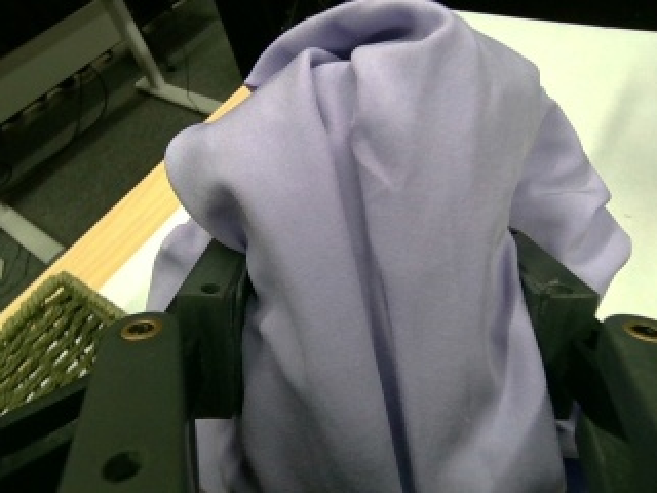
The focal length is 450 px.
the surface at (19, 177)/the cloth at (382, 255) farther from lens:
surface at (19, 177)
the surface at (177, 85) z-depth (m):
1.9
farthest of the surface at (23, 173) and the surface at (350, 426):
surface at (23, 173)
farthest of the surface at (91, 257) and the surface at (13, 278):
surface at (13, 278)
